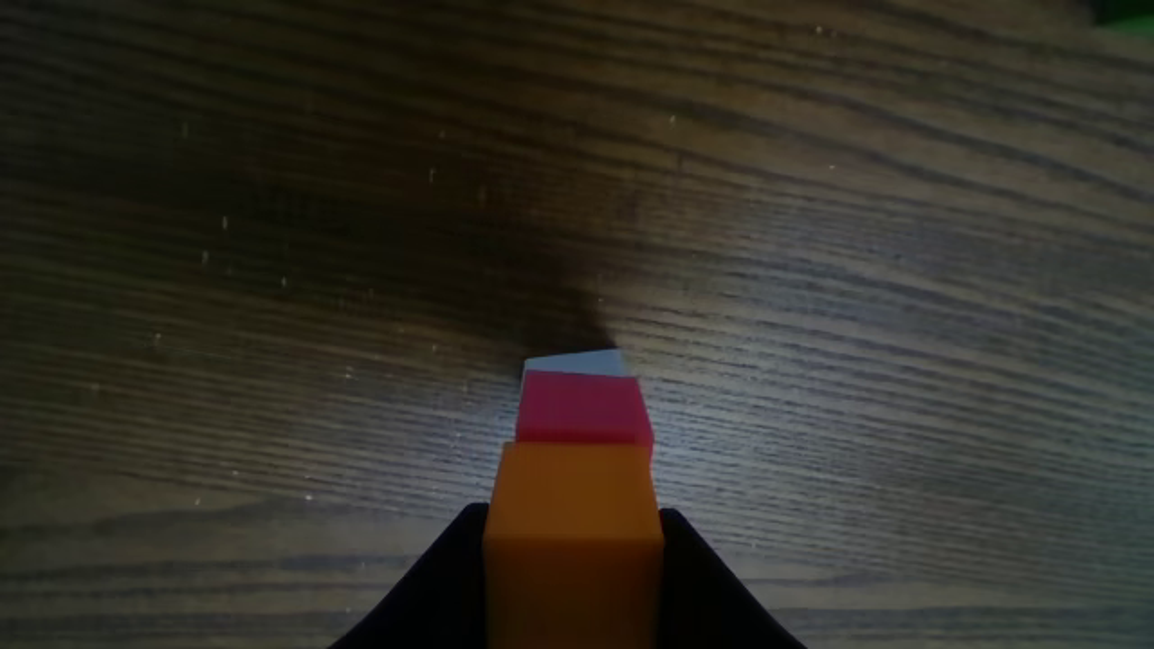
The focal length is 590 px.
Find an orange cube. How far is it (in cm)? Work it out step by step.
Position in the image: (574, 541)
Opposite edges: (484, 546), (662, 546)
Span in the image = 662 − 484 = 178 px
True span ≈ 2.4 cm
Distance = focal length × true span ÷ span in the image = 590 × 2.4 ÷ 178 = 8.0 cm
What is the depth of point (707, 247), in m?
0.150
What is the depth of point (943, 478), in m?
0.171
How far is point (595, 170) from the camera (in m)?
0.144
